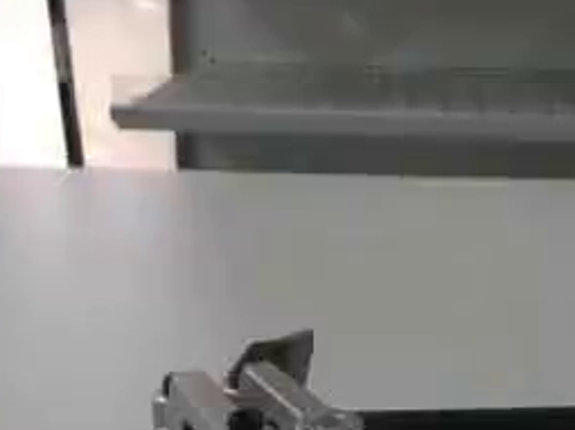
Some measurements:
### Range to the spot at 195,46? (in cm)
Looks like 161.4 centimeters.

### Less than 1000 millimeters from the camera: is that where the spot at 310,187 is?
yep

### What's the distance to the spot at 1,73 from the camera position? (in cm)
The depth is 201.7 centimeters.

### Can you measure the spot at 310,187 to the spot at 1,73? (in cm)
About 157.7 centimeters.

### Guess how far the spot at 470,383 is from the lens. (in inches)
It's 13.9 inches away.

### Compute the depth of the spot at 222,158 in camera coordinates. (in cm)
The spot at 222,158 sits about 164.7 centimeters away.

